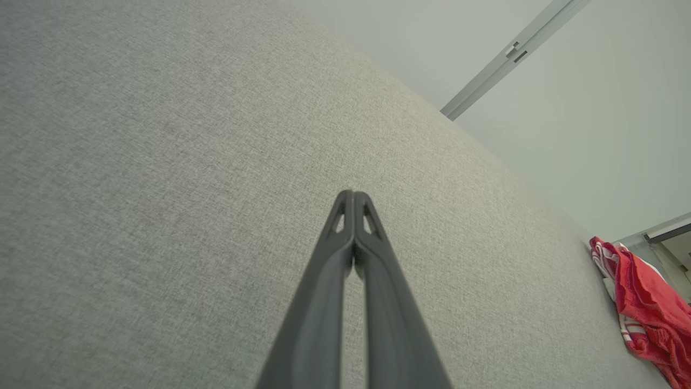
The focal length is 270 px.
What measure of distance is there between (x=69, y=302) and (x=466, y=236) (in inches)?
11.13

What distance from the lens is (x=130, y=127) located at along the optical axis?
0.491ft

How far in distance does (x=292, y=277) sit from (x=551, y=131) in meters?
0.89

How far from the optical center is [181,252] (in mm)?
134

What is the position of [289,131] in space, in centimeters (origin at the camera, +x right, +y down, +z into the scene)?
(-4.4, -4.4, 21.0)

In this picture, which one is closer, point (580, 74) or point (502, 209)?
point (502, 209)

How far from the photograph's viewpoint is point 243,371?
0.13 m

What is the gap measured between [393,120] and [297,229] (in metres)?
0.19

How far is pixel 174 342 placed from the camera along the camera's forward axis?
0.12 m

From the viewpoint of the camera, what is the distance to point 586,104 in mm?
677

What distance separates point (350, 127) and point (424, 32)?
51.5 cm

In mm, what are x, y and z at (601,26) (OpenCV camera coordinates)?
(581, -361, 556)

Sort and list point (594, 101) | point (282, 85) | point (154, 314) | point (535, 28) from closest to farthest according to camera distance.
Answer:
point (154, 314) → point (282, 85) → point (535, 28) → point (594, 101)

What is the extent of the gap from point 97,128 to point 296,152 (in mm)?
118

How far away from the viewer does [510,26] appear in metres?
0.58

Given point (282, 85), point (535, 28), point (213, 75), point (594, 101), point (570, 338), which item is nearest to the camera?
point (213, 75)

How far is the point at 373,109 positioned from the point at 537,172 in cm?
81.5

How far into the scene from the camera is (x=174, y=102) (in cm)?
17.2

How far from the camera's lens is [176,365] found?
115mm

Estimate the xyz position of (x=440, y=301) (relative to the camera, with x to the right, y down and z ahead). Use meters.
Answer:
(0.075, 0.090, 0.202)

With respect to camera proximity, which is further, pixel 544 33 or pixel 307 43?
pixel 544 33

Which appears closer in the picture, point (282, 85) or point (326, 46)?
point (282, 85)

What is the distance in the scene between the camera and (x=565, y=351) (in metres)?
0.25
